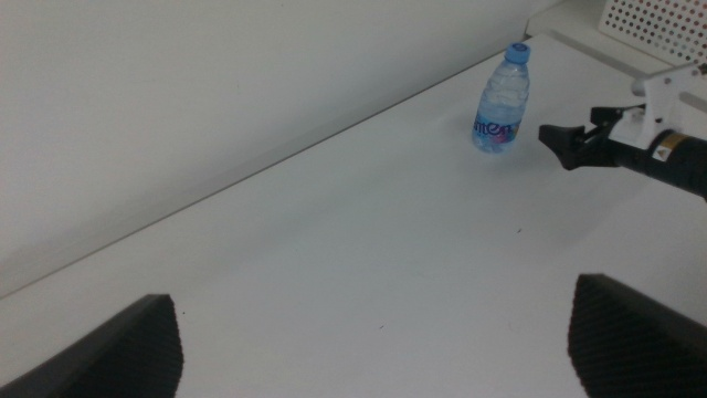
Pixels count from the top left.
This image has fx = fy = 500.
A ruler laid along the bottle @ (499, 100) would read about 16 cm.
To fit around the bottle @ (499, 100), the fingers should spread 6 cm.
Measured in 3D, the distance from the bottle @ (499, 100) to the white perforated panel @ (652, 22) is 39 cm.
